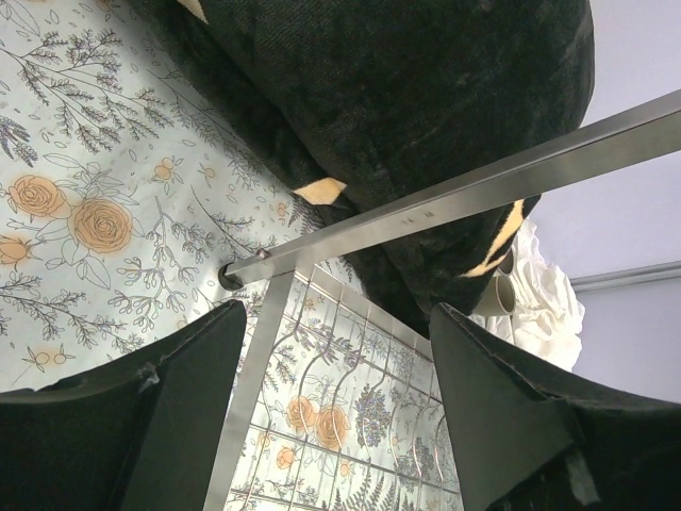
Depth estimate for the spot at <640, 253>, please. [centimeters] roughly 87.4 cm
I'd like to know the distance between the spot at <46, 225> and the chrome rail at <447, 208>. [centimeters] roughly 24.5 cm
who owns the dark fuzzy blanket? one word Unknown
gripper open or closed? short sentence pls The gripper is open.
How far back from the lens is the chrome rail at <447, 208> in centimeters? roughly 19.7 cm
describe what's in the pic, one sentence A gripper's two dark fingers point at a metal wire rack standing on a floral-patterned surface, with a dark plush fabric bundle and some white cloth behind it.
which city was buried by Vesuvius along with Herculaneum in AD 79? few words Pompeii, in Roman Italy
